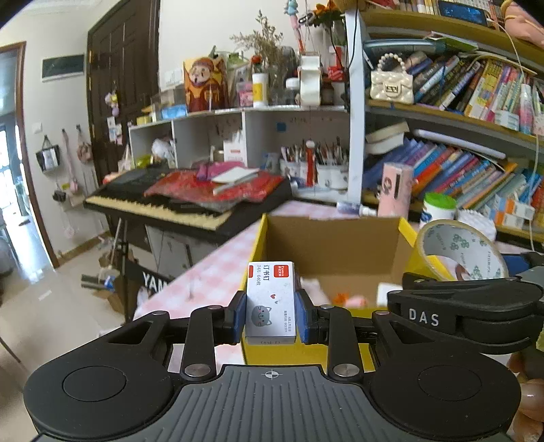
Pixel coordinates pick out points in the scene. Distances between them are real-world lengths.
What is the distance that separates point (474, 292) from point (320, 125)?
3.288 ft

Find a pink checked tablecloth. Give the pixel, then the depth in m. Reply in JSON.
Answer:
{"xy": [211, 272], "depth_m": 0.471}

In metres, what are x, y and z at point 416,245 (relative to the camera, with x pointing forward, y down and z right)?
(0.174, 0.008, 0.110)

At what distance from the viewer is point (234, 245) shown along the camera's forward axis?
0.563 meters

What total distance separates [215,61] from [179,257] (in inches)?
38.83

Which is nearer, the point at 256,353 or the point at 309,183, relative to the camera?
the point at 256,353

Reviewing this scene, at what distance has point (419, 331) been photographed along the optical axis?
2.99 inches

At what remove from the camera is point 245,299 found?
0.144 meters

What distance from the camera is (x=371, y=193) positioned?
743 millimetres

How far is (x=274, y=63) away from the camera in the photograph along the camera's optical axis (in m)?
0.771

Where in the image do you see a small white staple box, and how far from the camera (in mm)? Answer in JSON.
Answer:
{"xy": [270, 301], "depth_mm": 147}

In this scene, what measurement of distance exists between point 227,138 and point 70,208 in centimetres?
181.6

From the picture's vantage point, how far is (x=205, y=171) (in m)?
0.864

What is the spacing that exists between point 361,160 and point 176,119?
2.628 ft

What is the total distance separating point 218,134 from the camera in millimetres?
1206

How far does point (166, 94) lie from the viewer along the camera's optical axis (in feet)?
3.327

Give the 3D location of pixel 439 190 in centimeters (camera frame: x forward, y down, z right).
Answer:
(66.1, -13.8, 51.7)

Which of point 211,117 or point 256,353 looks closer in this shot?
point 256,353

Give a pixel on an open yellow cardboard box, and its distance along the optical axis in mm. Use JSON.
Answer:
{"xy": [332, 245], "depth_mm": 425}
